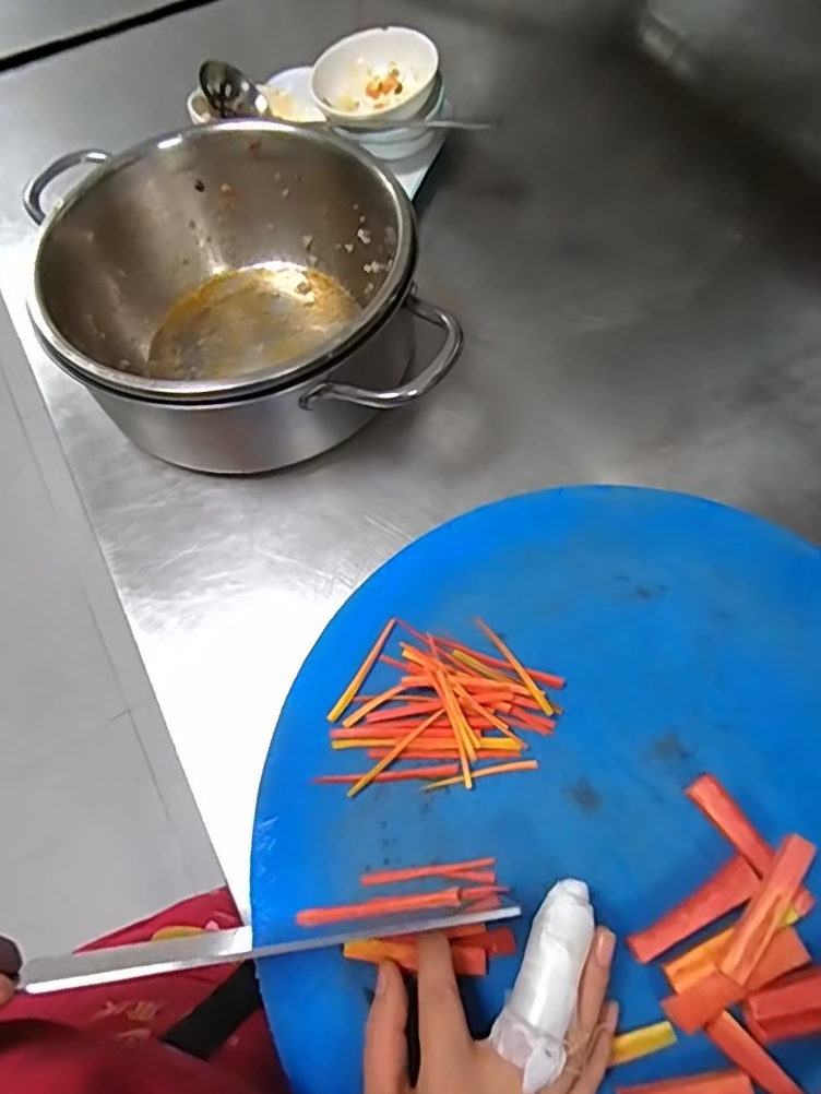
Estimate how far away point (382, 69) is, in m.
0.60
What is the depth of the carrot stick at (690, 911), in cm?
31.6
